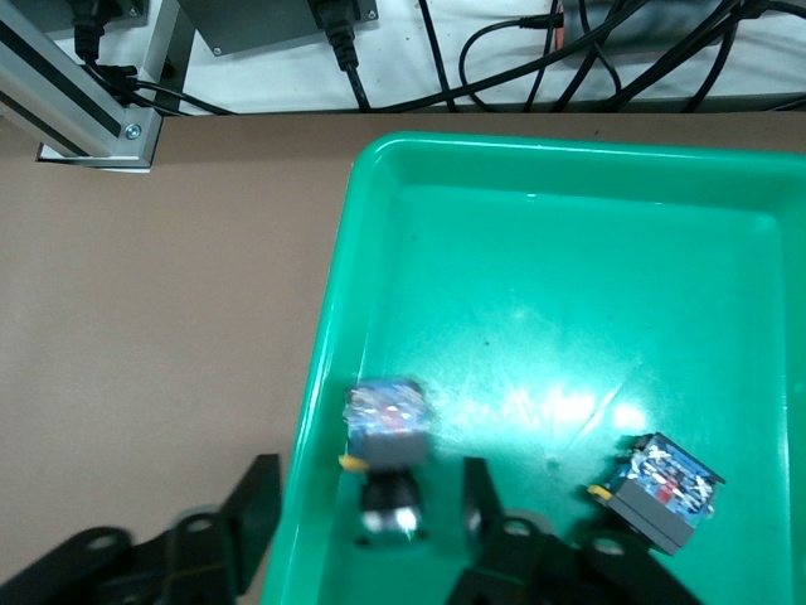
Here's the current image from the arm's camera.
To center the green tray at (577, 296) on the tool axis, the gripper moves 0.104 m to the right and 0.052 m up.
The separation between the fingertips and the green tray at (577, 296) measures 0.157 m.
